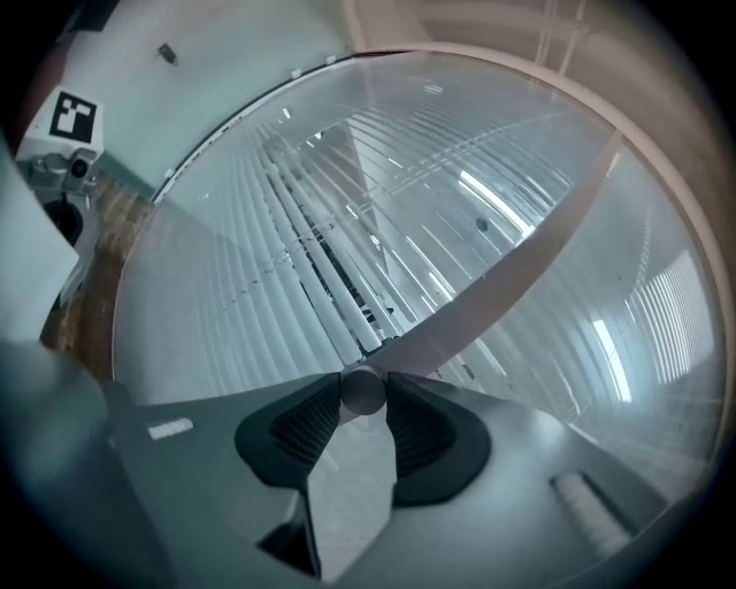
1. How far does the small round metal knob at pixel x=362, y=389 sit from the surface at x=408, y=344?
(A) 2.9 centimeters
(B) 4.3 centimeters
B
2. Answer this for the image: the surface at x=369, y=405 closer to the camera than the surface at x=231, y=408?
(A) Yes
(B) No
B
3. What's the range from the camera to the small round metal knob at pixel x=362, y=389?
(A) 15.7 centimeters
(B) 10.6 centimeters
B
